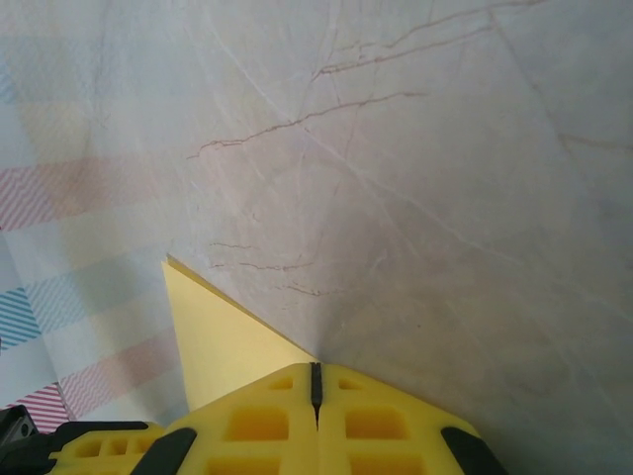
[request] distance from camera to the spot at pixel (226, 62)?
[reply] 3.3 in, roughly.
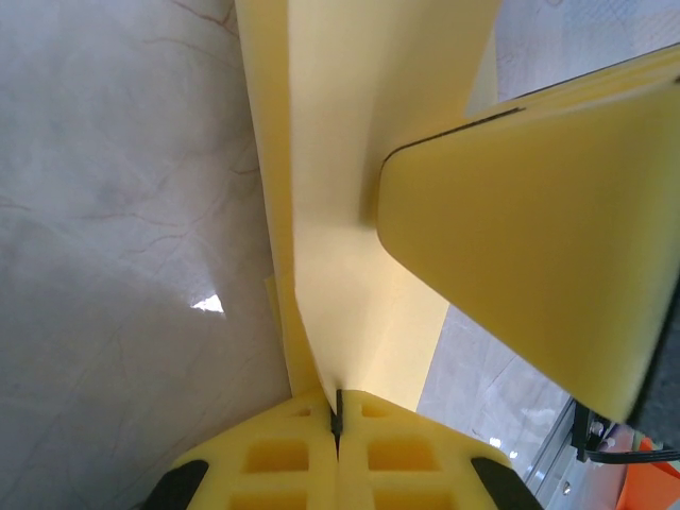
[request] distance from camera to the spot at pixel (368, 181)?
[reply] 3.2 in, roughly.
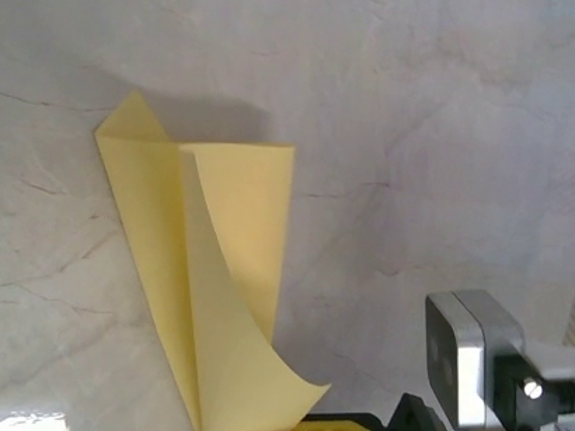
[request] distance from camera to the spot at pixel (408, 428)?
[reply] 9.4 in, roughly.
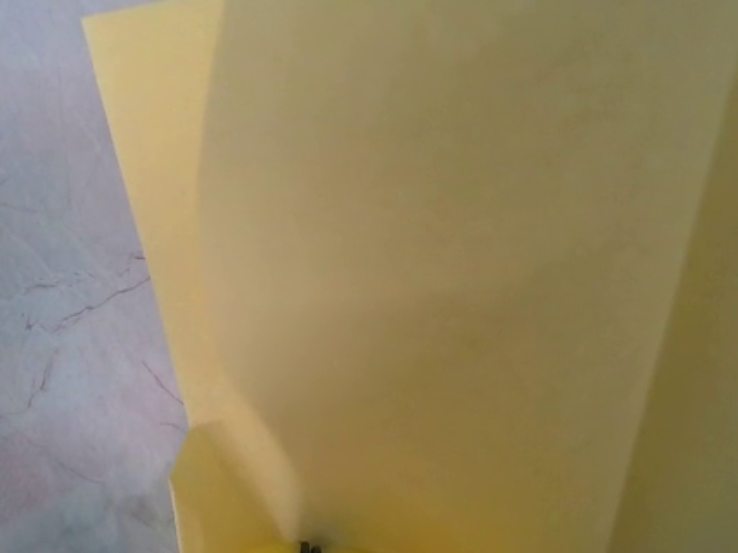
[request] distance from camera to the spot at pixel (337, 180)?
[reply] 2.9 in, roughly.
